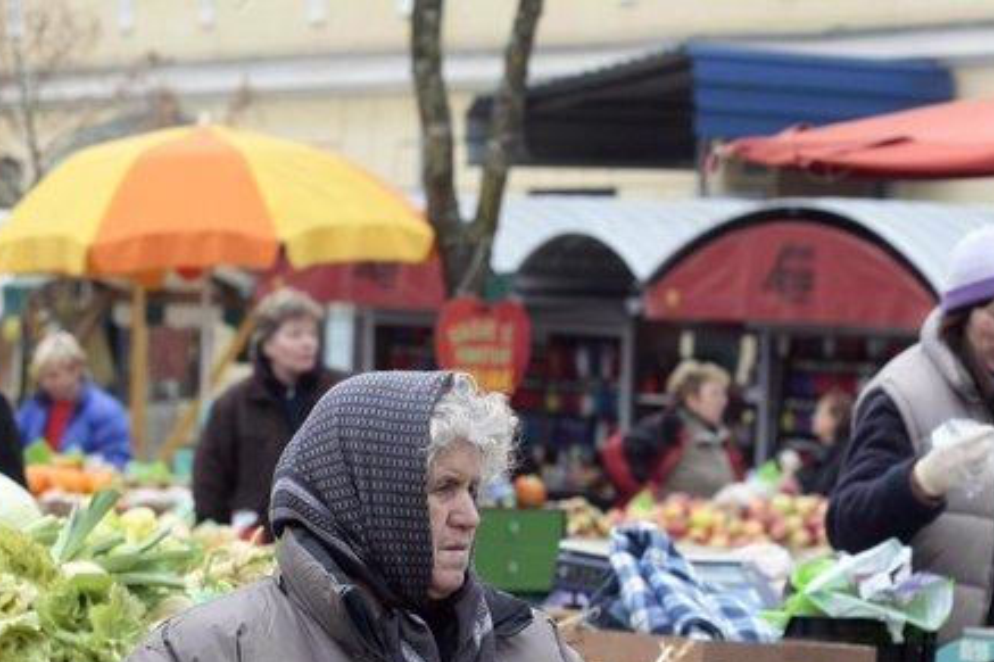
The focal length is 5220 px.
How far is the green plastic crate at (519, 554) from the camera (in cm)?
1572.5
